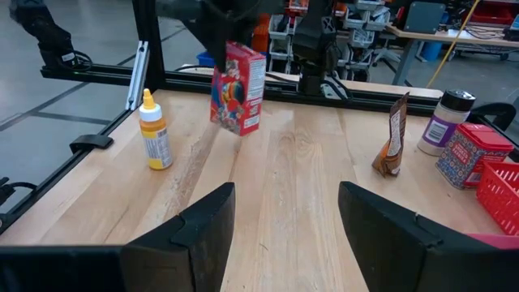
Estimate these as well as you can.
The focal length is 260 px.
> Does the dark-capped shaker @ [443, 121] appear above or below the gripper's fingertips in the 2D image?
above
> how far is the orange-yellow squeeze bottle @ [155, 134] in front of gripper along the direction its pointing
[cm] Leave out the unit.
24.0
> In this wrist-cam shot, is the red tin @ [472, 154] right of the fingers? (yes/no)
yes
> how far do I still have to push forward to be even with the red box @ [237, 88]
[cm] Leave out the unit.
28.8
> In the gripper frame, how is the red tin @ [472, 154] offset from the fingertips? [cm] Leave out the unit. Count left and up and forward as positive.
[-29.1, -8.3, 24.9]
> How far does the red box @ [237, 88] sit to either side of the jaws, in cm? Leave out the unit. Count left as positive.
4.5
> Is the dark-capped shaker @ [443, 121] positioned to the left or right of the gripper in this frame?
right
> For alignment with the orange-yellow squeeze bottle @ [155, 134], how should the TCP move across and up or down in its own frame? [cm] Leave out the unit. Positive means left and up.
[15.3, -5.0]
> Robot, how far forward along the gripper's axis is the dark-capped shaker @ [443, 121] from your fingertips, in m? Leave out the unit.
0.326
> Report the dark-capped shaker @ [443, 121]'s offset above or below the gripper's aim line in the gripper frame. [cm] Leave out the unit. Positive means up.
-5.4
